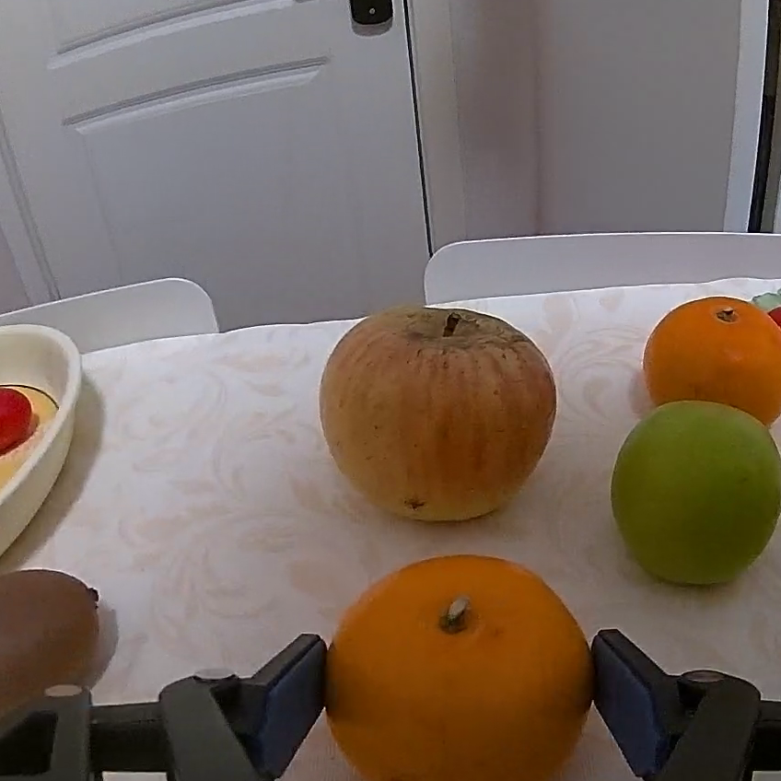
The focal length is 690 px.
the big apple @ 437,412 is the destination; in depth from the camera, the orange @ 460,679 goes farther
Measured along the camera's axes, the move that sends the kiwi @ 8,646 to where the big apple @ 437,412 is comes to 4.8 inches right, 2.6 inches up and 1.0 inches forward.
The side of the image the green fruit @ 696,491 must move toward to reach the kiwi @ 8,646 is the left.
